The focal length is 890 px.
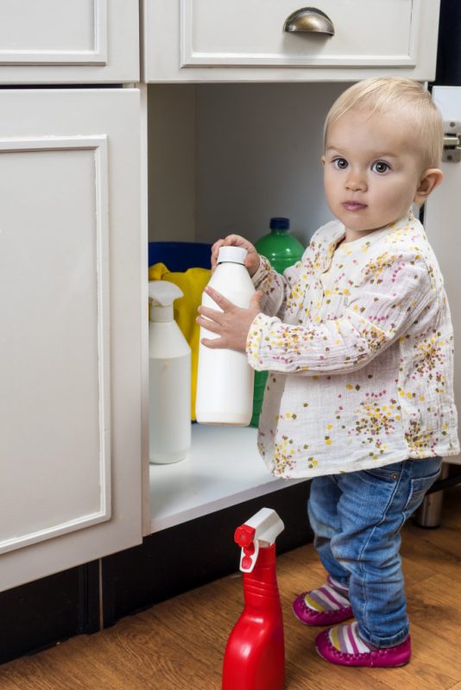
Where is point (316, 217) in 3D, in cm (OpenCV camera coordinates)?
(15, -22, 154)

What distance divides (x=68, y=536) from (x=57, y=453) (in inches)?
4.5

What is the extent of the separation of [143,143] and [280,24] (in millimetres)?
253

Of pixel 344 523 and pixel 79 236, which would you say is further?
pixel 344 523

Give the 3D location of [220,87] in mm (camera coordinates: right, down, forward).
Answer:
(-19, -480, 1666)

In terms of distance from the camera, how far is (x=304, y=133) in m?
1.52

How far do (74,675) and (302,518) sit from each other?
486 mm

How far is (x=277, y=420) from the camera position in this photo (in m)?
1.22

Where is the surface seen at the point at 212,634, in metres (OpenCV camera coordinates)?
(-0.02, 0.41, 1.26)

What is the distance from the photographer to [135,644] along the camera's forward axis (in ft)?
4.02

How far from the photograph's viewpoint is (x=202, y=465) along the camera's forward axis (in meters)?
1.39

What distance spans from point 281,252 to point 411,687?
29.0 inches

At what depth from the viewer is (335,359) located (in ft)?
3.51

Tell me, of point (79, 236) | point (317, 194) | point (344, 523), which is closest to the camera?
point (79, 236)

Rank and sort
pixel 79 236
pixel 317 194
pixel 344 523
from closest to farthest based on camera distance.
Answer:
pixel 79 236
pixel 344 523
pixel 317 194

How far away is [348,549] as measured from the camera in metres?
1.20

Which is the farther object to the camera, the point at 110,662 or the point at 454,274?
the point at 454,274

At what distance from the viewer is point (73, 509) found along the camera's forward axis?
1100 mm

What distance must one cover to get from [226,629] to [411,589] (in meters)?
0.31

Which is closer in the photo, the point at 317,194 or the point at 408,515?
the point at 408,515

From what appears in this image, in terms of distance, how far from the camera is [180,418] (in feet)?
4.54

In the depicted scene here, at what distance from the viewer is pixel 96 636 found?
1247 millimetres

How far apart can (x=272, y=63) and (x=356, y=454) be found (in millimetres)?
514
